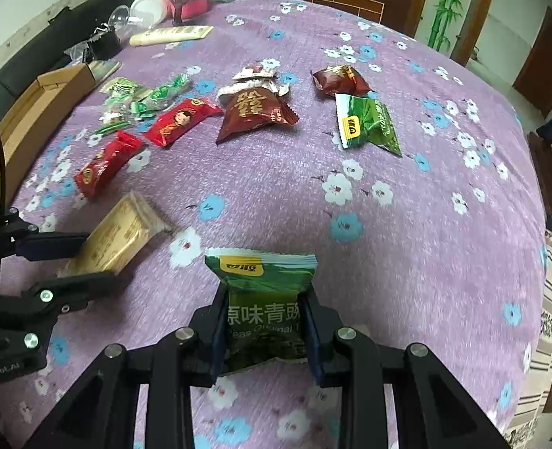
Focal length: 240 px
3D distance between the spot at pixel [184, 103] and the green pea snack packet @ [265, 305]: 0.18 meters
